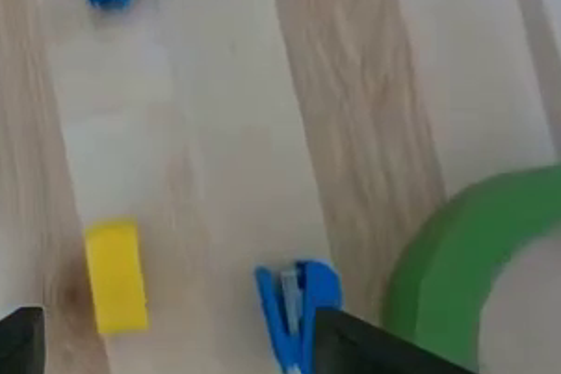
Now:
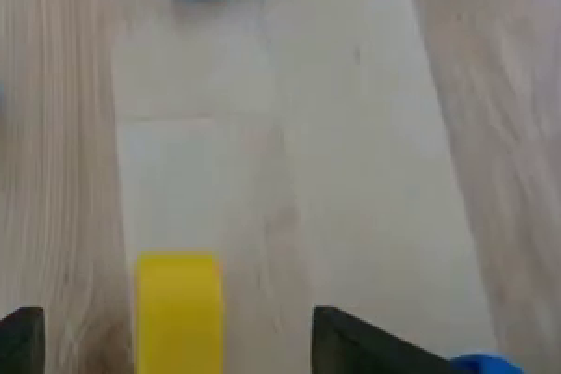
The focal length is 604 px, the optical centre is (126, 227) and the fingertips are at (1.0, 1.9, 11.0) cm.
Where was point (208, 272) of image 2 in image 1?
[130, 236]
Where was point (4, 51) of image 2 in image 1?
out of view
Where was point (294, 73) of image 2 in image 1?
[186, 65]
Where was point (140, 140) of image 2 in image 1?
[80, 133]
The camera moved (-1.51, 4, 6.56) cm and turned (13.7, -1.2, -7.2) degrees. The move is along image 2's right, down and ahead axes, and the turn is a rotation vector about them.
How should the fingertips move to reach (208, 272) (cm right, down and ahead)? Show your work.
Same point in image 1: (130, 236)
Lens distortion: small
Corrected for the turn = (130, 236) rotated by (-13.7, 1.2, 7.2) degrees = (133, 385)
Shift in y = 385 - 272 = 113 px
Pixels from centre = 385 - 227 = 158 px
Depth = (focal length * move down - pixels from centre * move ahead) / shift = (604 * 4 - 158 * 6.56) / 113 = (2416 - 1036.48) / 113 = 1379.52 / 113 = 12.2 cm
Right of the camera = (x - centre x) * depth / focal length = (208 - 126) * 12.2 / 604 = 1.7 cm
Down from the camera = (y - centre y) * depth / focal length = (272 - 227) * 12.2 / 604 = 0.9 cm
From the fingertips = (right, down, depth) - fingertips = (1.7, 0.9, 12.2) - (1.0, 1.9, 11.0) = (0.7, -1.0, 1.2) cm
If I closed now, would that point be between the fingertips? no
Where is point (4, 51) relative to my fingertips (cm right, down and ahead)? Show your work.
Same point in image 1: out of view, so can't triangulate
Depth by eye ~ 16.4 cm
Right of the camera = (x - centre x) * depth / focal length = (4 - 126) * 16.4 / 604 = -3.3 cm
Down from the camera = (y - centre y) * depth / focal length = (51 - 227) * 16.4 / 604 = -4.8 cm
From the fingertips = (right, down, depth) - fingertips = (-3.3, -4.8, 16.4) - (1.0, 1.9, 11.0) = (-4.3, -6.7, 5.4) cm
If I closed now, would that point be between the fingertips? no
